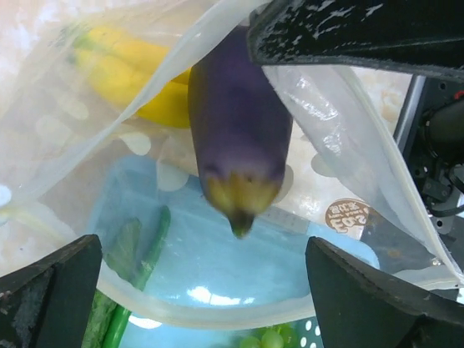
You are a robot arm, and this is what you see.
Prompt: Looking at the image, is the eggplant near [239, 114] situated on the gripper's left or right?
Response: right

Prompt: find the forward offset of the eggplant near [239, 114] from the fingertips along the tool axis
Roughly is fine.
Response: 9 cm

